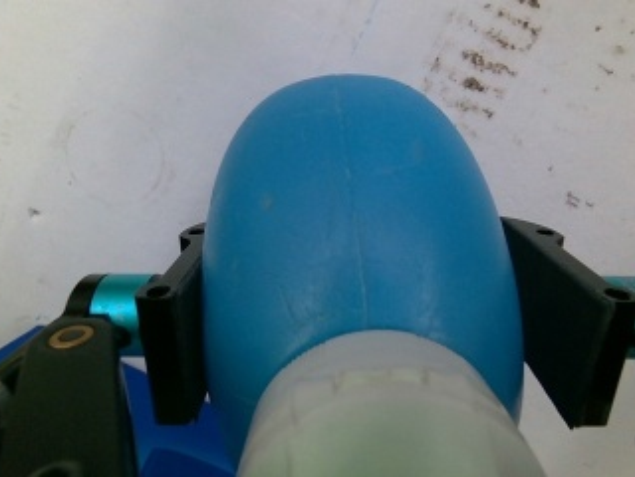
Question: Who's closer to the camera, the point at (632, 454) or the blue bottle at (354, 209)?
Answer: The blue bottle at (354, 209)

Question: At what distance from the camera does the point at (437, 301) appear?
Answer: About 7.1 cm

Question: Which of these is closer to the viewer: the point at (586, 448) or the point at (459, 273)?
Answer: The point at (459, 273)

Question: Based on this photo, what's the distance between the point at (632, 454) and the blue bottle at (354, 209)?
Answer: About 29.2 cm

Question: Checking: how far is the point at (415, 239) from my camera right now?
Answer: About 7.4 cm

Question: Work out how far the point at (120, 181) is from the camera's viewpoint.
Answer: About 22.4 cm

